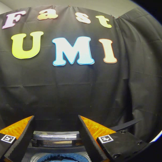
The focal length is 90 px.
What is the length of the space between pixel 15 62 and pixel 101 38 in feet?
2.810

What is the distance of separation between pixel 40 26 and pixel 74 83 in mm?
723

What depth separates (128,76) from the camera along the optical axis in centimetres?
79.6

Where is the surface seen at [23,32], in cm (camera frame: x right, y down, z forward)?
(-51.7, -57.2, 57.6)

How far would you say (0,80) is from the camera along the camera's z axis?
0.514 m

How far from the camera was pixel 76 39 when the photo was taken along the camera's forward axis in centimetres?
69.7

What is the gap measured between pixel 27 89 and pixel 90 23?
39.56 inches

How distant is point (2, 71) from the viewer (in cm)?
52.0

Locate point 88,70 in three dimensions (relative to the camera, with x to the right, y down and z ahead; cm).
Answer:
(6.5, -10.6, 73.4)

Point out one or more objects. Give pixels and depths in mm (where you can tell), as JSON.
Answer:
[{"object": "folded-back lid", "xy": [56, 138]}, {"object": "black cloth wall", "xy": [56, 91], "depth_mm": 694}, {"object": "washing machine", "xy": [56, 154]}]

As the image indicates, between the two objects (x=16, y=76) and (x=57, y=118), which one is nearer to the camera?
(x=16, y=76)

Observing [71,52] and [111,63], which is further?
[111,63]

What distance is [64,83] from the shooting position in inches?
27.68

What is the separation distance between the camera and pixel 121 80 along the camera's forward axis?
0.828 m

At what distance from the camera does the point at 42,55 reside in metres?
0.651

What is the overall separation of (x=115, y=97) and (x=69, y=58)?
2.055 ft

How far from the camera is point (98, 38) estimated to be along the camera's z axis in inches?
29.40

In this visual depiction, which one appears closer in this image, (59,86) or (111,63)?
(59,86)
